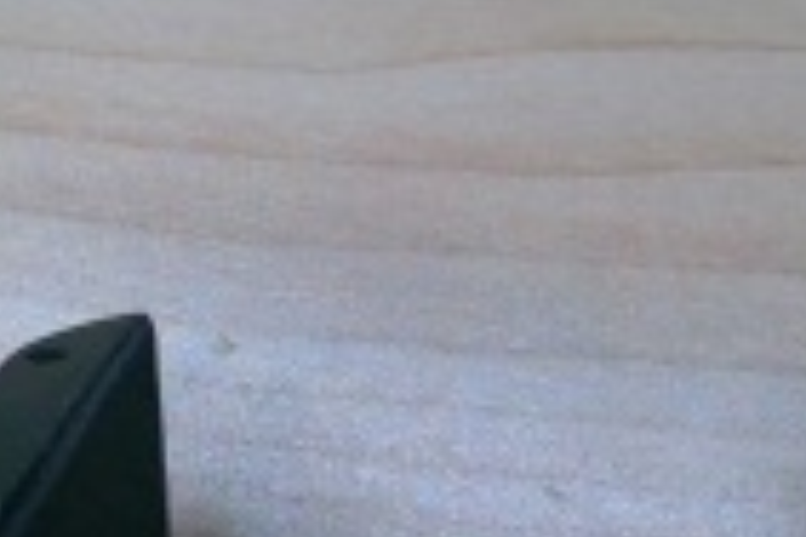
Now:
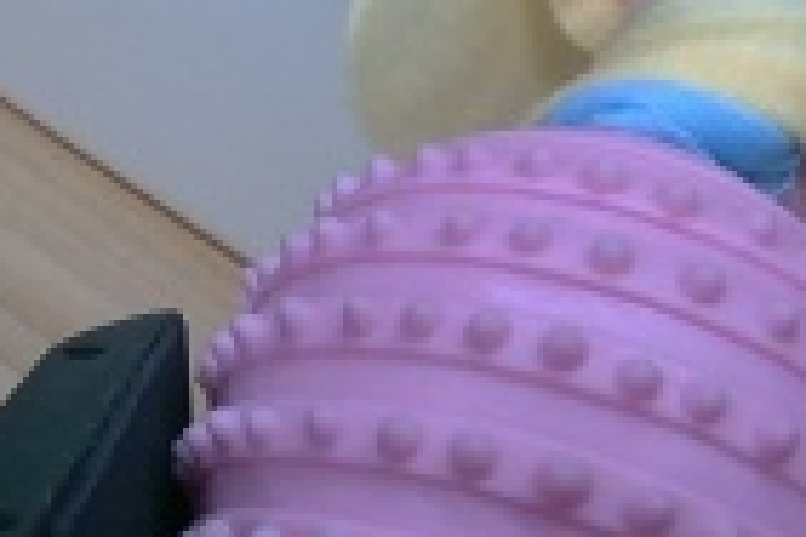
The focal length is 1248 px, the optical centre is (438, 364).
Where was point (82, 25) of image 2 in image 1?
out of view
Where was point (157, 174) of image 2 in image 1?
out of view
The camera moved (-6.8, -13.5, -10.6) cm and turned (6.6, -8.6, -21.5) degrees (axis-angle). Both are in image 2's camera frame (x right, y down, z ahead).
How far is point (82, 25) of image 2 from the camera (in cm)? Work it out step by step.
In image 1: out of view, so can't triangulate
Depth by eye ≈ 28.4 cm
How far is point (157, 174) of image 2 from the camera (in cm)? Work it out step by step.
In image 1: out of view, so can't triangulate
Depth by eye ≈ 31.4 cm
